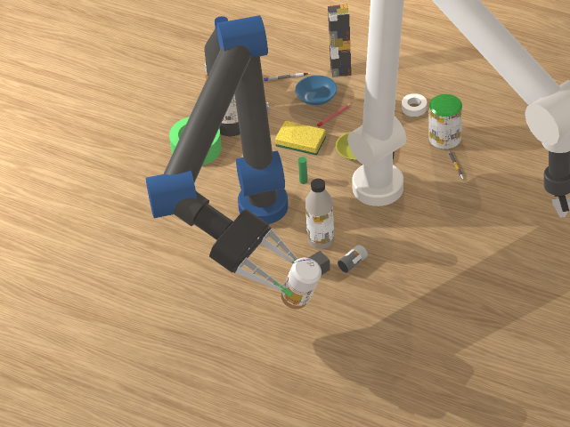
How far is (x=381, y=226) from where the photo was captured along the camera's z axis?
3944 millimetres

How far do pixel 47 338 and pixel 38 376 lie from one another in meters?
0.102

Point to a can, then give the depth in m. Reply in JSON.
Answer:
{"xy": [445, 121], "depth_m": 4.033}

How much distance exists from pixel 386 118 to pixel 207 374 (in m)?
0.663

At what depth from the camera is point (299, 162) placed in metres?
4.001

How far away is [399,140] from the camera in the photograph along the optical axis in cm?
389.6

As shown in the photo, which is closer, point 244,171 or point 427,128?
point 244,171

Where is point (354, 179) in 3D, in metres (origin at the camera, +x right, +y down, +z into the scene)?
(0.153, -0.076, 4.000)

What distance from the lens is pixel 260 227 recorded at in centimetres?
361.1

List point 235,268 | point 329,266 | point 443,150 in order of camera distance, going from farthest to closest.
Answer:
point 443,150 → point 329,266 → point 235,268

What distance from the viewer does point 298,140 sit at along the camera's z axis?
13.481ft

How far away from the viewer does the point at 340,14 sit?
4.157m

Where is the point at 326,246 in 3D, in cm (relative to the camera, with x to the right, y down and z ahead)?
(9.0, 7.2, 390.6)

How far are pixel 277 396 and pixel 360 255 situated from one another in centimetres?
39.5

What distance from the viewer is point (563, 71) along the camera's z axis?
426.3cm

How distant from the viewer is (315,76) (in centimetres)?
425.5

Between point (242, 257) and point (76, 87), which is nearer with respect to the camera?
point (242, 257)

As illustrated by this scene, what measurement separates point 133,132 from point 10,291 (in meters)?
0.539
